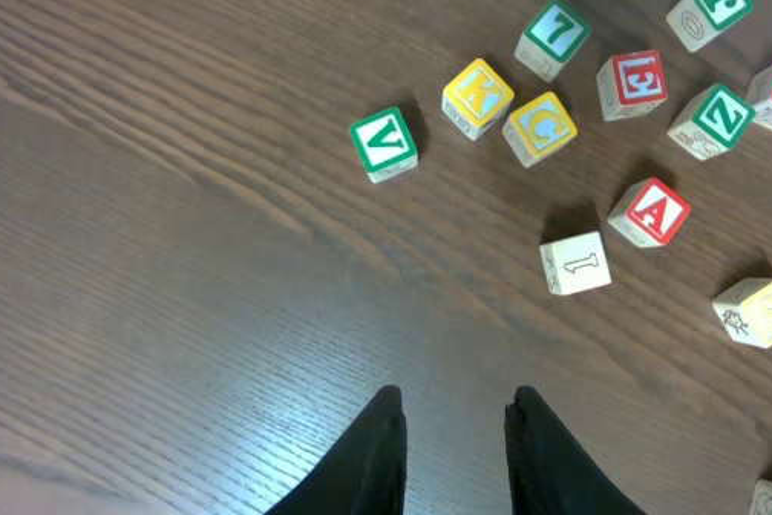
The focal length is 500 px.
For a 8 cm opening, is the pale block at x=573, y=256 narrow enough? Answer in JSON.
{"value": true}
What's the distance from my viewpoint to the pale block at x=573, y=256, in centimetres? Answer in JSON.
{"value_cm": 27.7}
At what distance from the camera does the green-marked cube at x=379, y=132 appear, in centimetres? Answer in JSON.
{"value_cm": 27.6}
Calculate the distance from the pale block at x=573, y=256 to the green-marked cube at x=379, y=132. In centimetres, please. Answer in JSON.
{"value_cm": 12.8}
